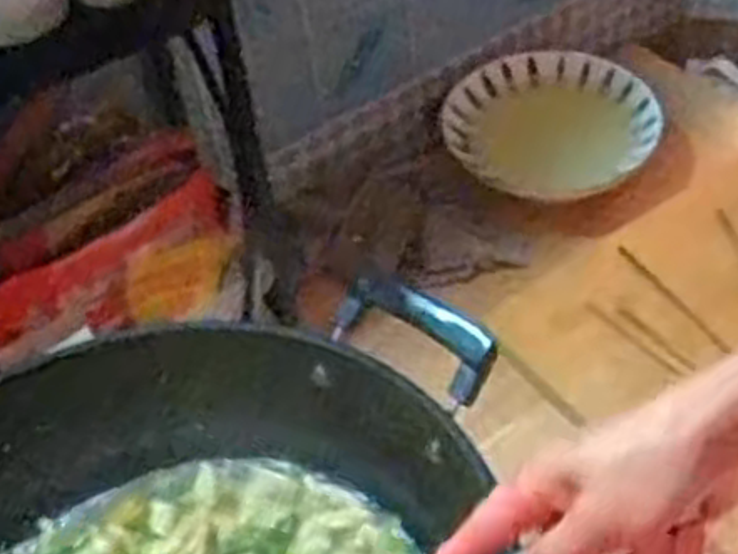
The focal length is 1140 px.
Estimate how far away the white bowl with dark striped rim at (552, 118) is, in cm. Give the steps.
Edges: (439, 126), (665, 126)
Real span: about 20.9 cm
Span in pixels = 665 - 439 = 226 px
Distance from the camera = focal length * real span / span in pixels = 1140 * 20.9 / 226 = 105.4 cm
